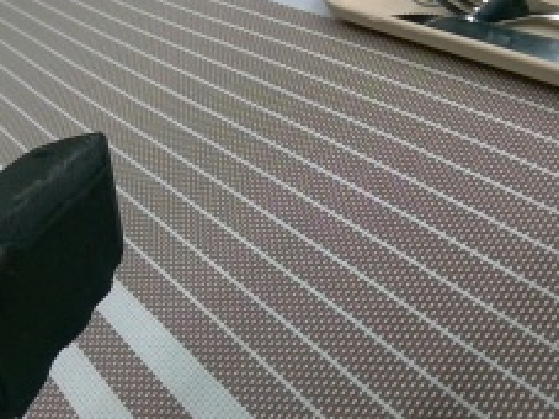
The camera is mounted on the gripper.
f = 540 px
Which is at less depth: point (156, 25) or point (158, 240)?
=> point (158, 240)
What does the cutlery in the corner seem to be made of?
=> It looks like shiny metal.
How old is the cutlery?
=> The photo doesn't show how old the cutlery is, so I can't tell.
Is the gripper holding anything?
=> No, the gripper doesn't appear to be holding anything in this view.
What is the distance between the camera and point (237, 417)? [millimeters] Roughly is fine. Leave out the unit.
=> 148
